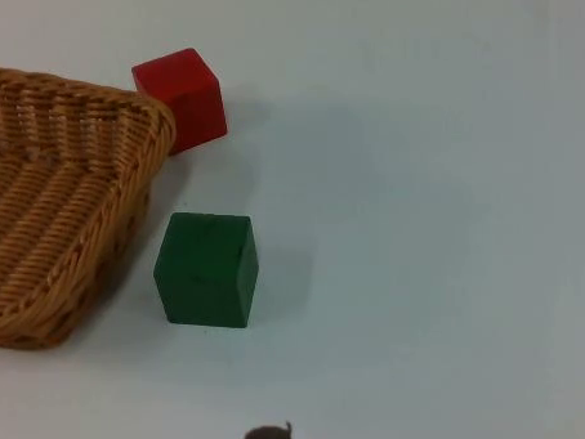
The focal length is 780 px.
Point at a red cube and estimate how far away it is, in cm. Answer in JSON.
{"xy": [179, 80], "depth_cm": 55.5}
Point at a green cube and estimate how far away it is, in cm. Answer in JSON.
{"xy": [205, 273], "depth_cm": 44.4}
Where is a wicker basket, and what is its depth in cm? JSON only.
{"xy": [36, 166], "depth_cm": 55.9}
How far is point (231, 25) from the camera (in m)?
0.684
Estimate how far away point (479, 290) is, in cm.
48.7
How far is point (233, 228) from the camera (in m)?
0.463
